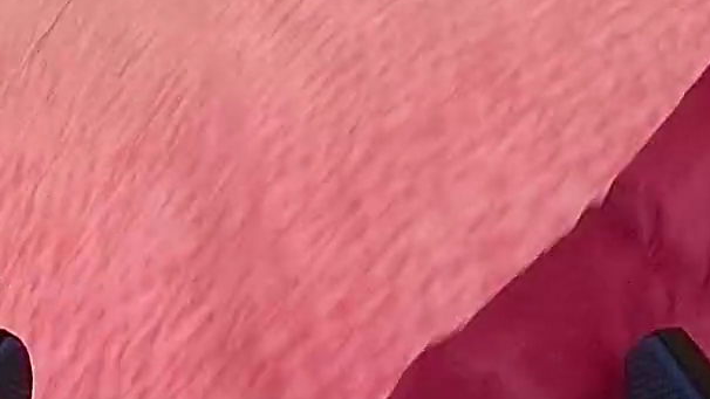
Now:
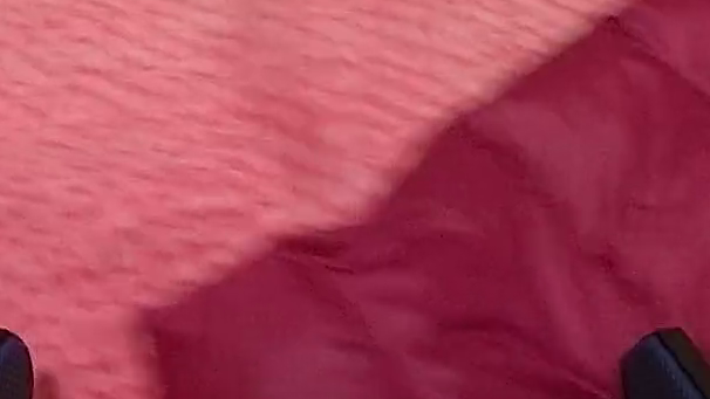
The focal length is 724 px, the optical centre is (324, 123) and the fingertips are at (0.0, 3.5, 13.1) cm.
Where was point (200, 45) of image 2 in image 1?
[159, 278]
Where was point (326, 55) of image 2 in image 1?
[289, 280]
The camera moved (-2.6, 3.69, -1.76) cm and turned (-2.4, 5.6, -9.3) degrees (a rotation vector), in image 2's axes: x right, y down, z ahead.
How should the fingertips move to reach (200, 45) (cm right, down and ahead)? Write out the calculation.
Match in image 1: (159, 278)
Lens distortion: small
With the camera's turn undone = (159, 278) rotated by (2.4, -5.6, 9.3) degrees = (63, 216)
Disparity in y = 216 − 45 = 171 px
Pixels from centre = 216 − 123 = 93 px
Depth = (focal length × move down − pixels from centre × move ahead) / disparity = (724 × 3.69 − 93 × (-1.76)) / 171 = (2671.56 − (-163.68)) / 171 = 2835.24 / 171 = 16.6 cm
Right of the camera = (x − centre x) × depth / focal length = (200 − 324) × 16.6 / 724 = -2.8 cm
Down from the camera = (y − centre y) × depth / focal length = (45 − 123) × 16.6 / 724 = -1.8 cm
Offset = (right, down, depth) − fingertips = (-2.8, -1.8, 16.6) − (0.0, 3.5, 13.1) = (-2.8, -5.3, 3.5) cm
If I closed now, would that point be between the fingertips? no
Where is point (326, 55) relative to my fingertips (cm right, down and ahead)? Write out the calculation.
Match in image 1: (289, 280)
Lens distortion: small
With the camera's turn undone = (289, 280) rotated by (2.4, -5.6, 9.3) degrees = (196, 237)
Disparity in y = 237 − 55 = 182 px
Pixels from centre = 237 − 123 = 114 px
Depth = (focal length × move down − pixels from centre × move ahead) / disparity = (724 × 3.69 − 114 × (-1.76)) / 182 = (2671.56 − (-200.64)) / 182 = 2872.2 / 182 = 15.8 cm
Right of the camera = (x − centre x) × depth / focal length = (326 − 324) × 15.8 / 724 = 0.0 cm
Down from the camera = (y − centre y) × depth / focal length = (55 − 123) × 15.8 / 724 = -1.5 cm
Offset = (right, down, depth) − fingertips = (0.0, -1.5, 15.8) − (0.0, 3.5, 13.1) = (0.0, -5.0, 2.7) cm
If I closed now, would that point be between the fingertips? no
